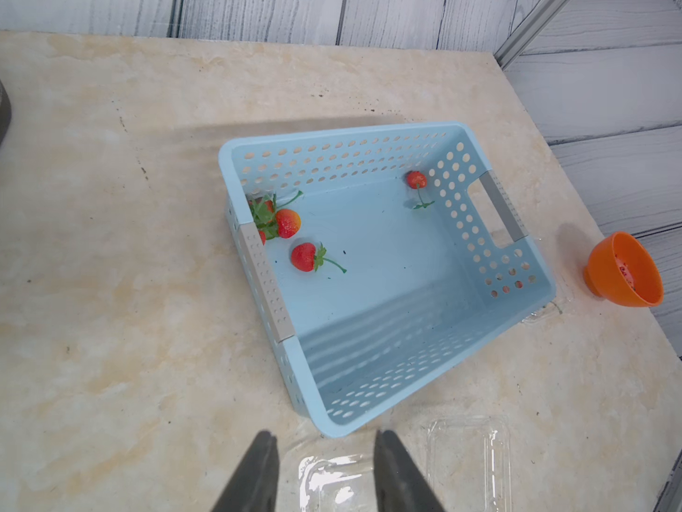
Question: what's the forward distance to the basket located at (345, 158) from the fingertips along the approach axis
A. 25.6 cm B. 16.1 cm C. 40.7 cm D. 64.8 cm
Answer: A. 25.6 cm

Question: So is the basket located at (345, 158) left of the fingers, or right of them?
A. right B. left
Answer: A. right

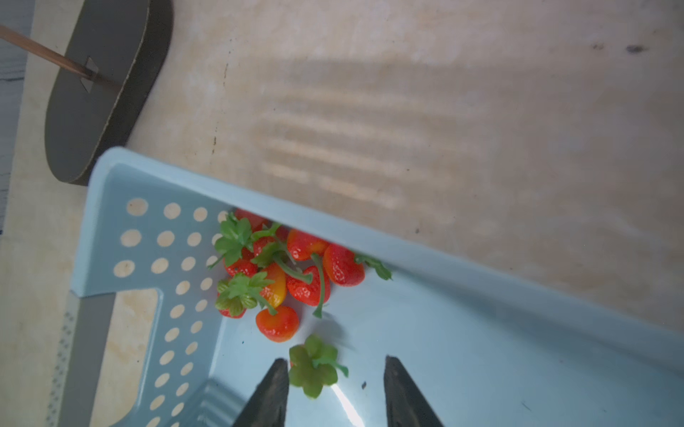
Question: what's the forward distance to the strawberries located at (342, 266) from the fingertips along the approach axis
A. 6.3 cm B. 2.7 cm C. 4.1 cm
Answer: C. 4.1 cm

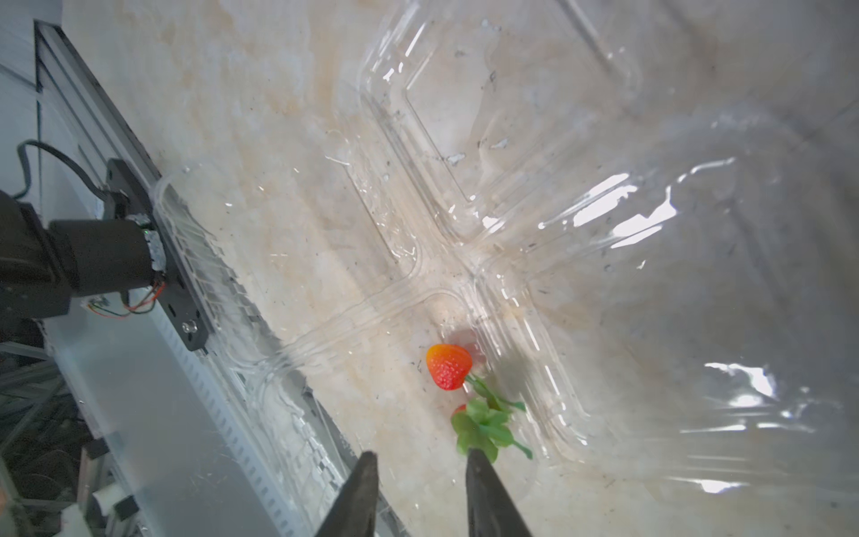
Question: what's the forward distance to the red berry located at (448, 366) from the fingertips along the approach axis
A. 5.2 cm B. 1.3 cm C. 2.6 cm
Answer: A. 5.2 cm

